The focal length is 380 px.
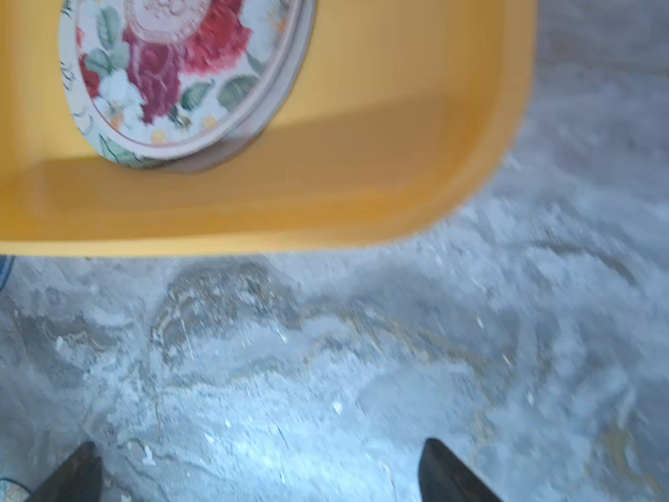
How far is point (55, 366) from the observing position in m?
0.295

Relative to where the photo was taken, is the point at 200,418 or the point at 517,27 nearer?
the point at 517,27

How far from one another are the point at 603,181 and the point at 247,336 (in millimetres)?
195

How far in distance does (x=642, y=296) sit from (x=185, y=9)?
0.889 ft

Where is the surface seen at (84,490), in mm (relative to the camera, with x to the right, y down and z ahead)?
(-56, 50, 77)

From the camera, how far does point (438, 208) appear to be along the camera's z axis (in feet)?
0.440

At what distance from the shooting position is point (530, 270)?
0.633ft

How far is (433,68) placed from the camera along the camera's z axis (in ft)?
0.648

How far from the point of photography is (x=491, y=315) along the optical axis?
199mm

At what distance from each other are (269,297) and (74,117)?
19.9 cm

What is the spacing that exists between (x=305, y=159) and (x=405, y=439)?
6.04 inches

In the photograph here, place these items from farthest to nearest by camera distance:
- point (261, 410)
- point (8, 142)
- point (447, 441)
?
point (8, 142), point (261, 410), point (447, 441)

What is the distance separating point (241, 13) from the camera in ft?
0.696

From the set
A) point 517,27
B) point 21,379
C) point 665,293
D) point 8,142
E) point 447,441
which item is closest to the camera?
point 517,27

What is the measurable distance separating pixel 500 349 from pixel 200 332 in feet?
0.583

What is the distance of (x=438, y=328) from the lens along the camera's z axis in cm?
20.6

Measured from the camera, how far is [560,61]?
18.7cm

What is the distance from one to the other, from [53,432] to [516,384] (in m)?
0.361

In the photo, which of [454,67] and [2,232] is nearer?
[454,67]

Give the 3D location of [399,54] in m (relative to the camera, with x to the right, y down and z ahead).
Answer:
(0.031, -0.094, 0.202)

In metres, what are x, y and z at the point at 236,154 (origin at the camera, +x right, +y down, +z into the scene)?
(-0.063, -0.057, 0.231)

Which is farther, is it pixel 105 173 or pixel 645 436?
pixel 105 173

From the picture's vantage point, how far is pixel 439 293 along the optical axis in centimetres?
20.5
